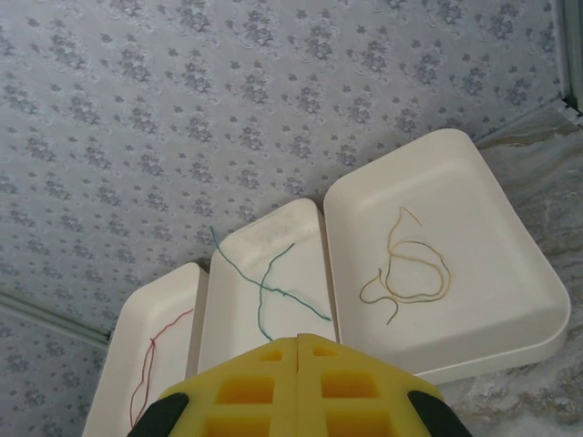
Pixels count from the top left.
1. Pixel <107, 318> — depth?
Approximately 37.3in
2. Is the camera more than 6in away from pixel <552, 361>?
Yes
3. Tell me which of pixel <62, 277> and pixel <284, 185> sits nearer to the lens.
Pixel <284, 185>
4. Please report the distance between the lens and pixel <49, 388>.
Approximately 32.8in
